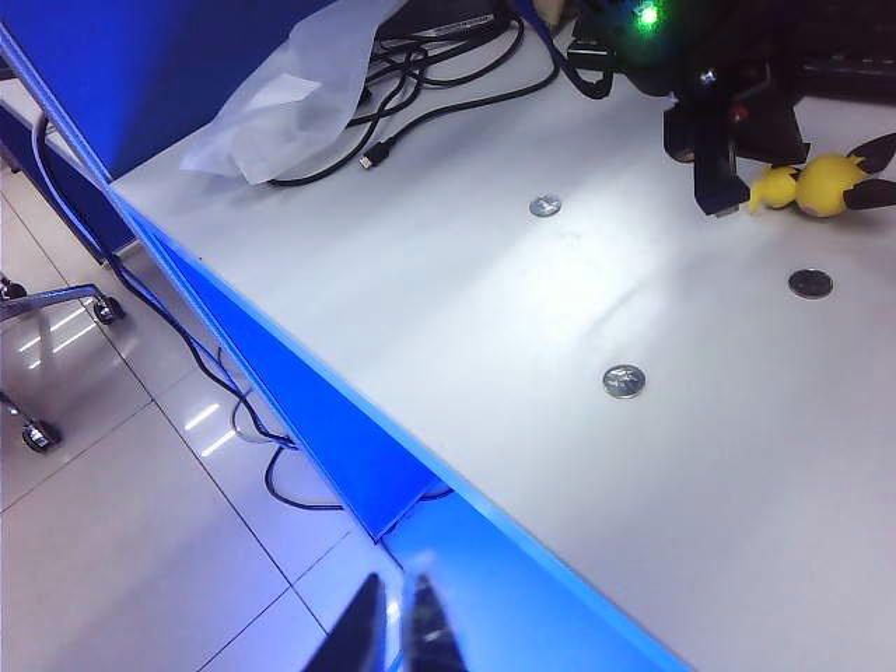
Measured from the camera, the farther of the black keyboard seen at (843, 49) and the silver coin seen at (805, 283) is the black keyboard.
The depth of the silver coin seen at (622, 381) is 11.5 in.
